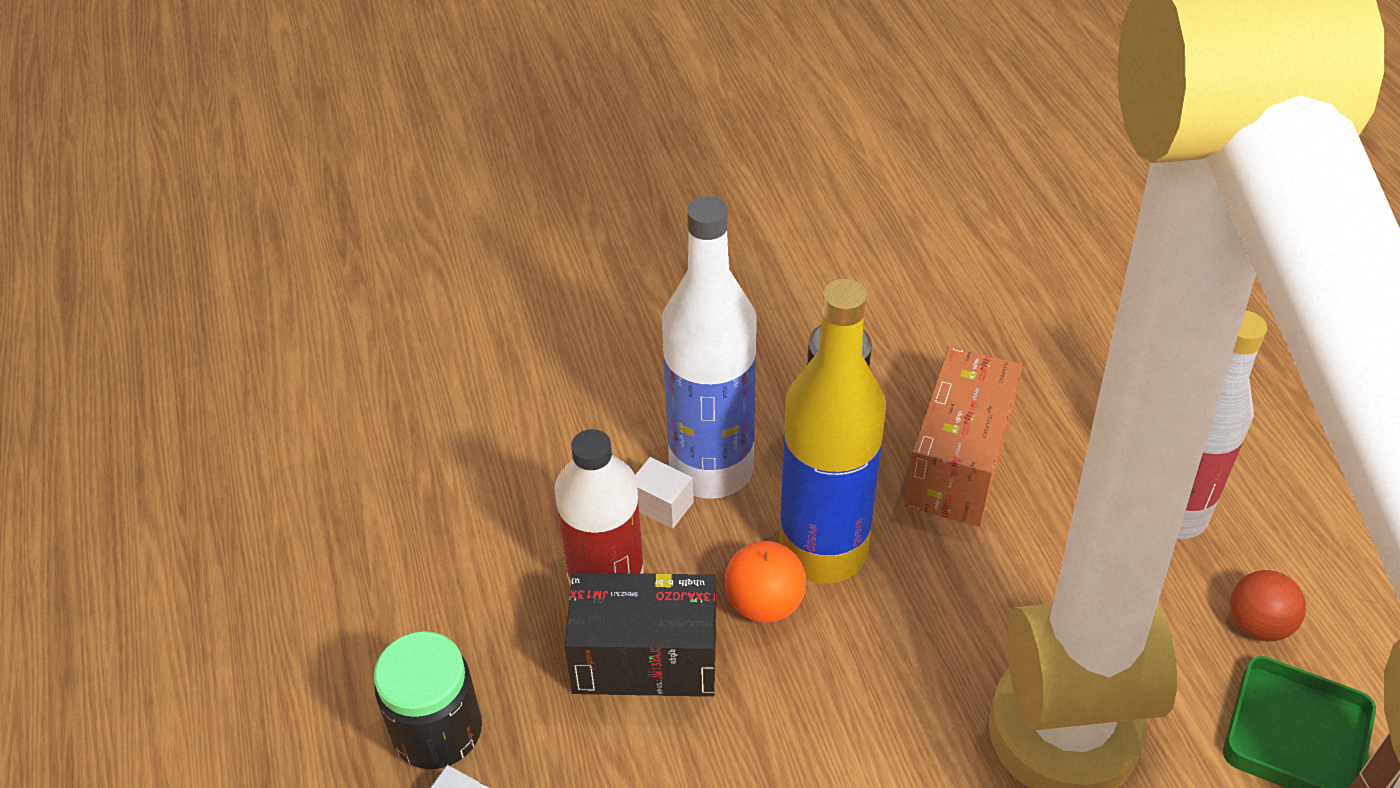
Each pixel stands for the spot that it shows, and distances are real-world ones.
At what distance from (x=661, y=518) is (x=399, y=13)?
859mm

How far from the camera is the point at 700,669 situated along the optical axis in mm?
1087

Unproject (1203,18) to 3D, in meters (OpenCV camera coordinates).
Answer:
(0.231, -0.172, 0.649)

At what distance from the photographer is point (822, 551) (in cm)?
115.3

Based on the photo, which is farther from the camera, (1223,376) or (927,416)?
(927,416)

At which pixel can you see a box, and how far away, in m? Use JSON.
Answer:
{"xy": [642, 634], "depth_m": 1.072}

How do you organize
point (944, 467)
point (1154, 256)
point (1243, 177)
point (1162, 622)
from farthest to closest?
point (944, 467) > point (1162, 622) > point (1154, 256) > point (1243, 177)

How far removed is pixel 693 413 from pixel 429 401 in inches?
11.70

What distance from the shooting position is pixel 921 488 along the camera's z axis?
1.212 meters

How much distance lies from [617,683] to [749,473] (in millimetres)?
241

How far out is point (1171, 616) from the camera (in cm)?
116.0

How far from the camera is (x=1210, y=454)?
1.127 m

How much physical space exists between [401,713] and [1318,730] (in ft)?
2.273

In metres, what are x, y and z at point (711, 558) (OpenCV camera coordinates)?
(0.010, 0.140, 1.206)

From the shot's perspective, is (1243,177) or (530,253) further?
(530,253)

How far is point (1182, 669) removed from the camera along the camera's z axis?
1.128m

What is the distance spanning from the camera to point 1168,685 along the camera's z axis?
0.973m

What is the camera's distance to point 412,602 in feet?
3.875
